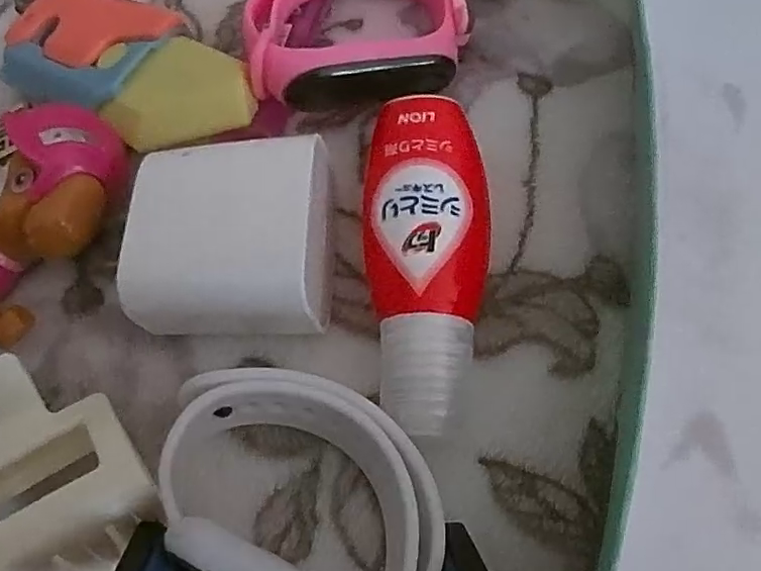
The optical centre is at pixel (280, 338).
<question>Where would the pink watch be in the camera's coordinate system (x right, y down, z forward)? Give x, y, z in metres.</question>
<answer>(0.007, -0.069, 0.135)</answer>
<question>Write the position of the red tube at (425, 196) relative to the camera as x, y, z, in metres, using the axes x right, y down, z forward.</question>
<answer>(0.027, -0.037, 0.123)</answer>
